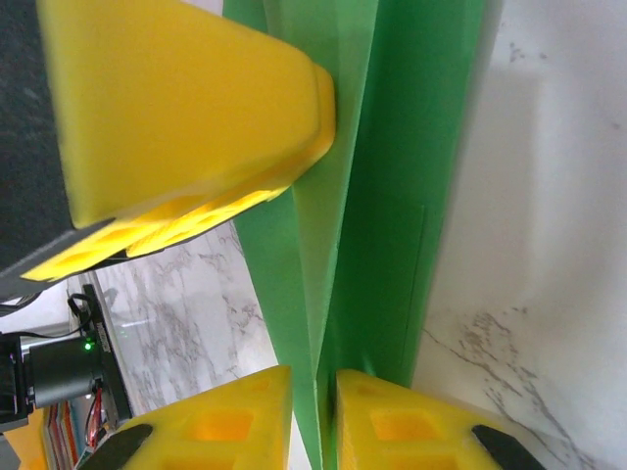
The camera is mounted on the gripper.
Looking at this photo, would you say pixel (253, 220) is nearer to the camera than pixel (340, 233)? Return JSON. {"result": false}
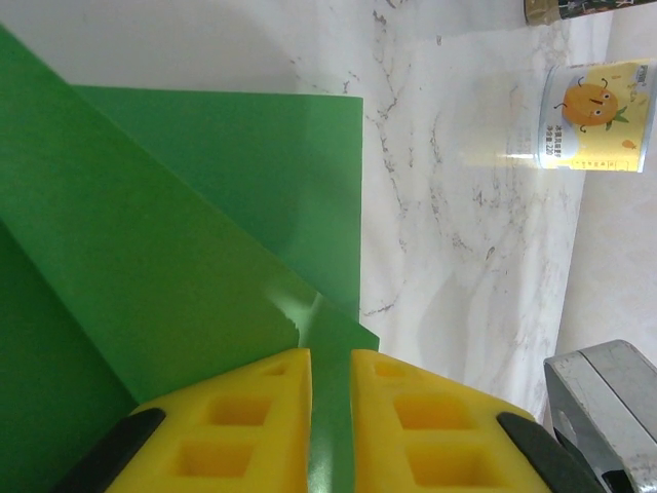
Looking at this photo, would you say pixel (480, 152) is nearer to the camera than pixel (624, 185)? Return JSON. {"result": true}
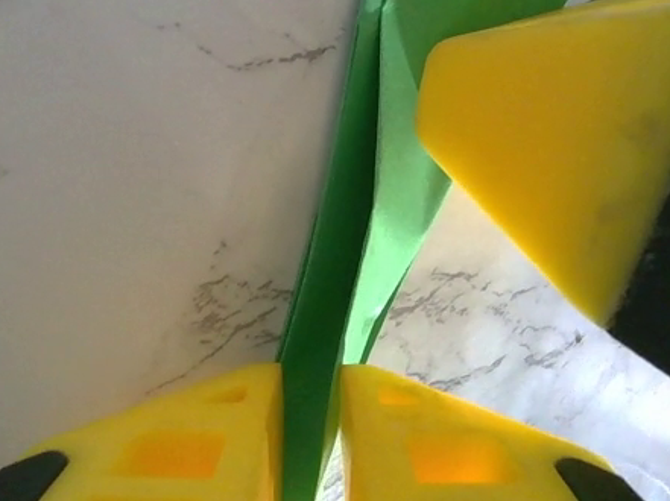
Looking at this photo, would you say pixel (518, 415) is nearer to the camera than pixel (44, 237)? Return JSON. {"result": false}
